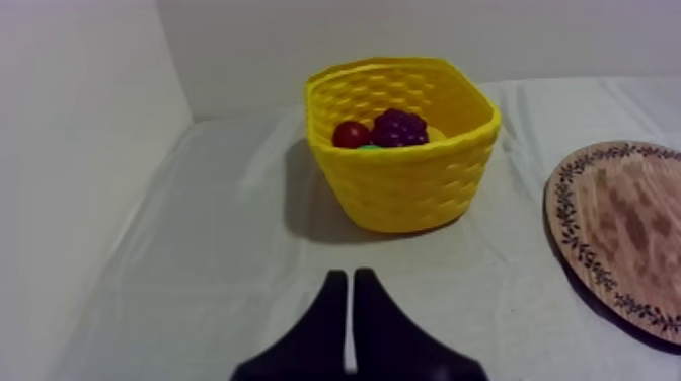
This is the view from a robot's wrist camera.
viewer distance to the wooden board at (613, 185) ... 38.6 centimetres.
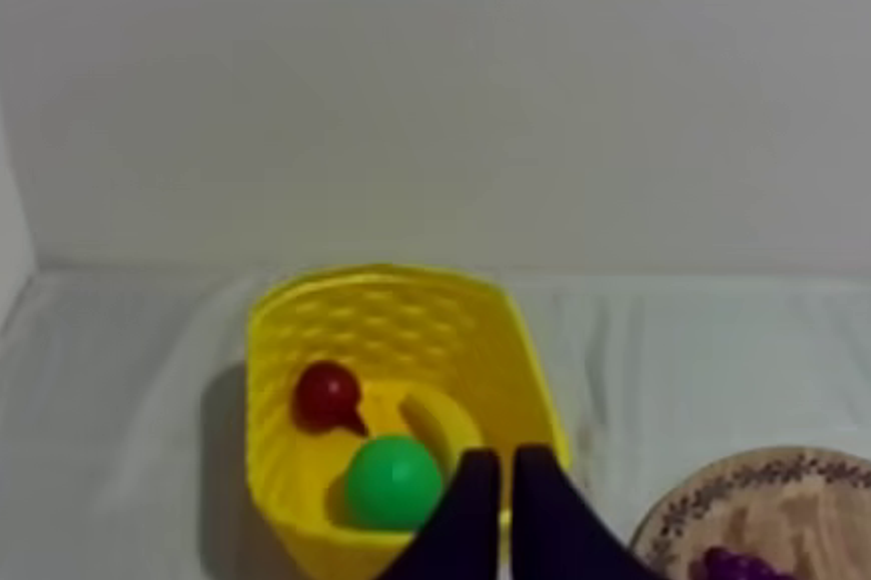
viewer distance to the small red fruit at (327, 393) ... 56.8 centimetres.
